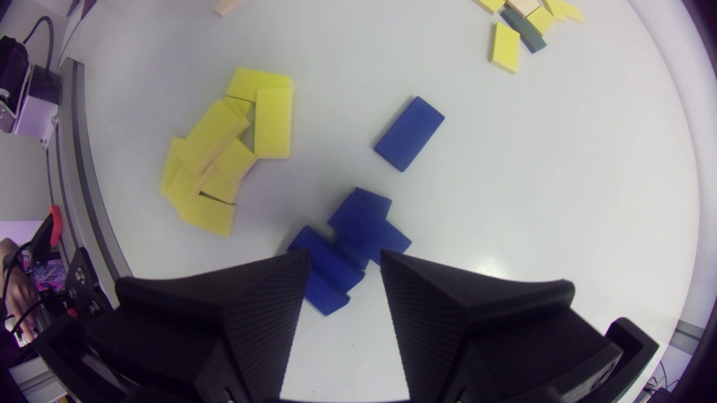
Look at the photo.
<question>Is the width of the blue domino brick at [404, 140] above 0.4 inches? Reply YES or NO.</question>
<answer>YES</answer>
<question>distance camera the blue domino brick at [404, 140]
No need to be exact.</question>
<answer>It's about 6 inches away.</answer>
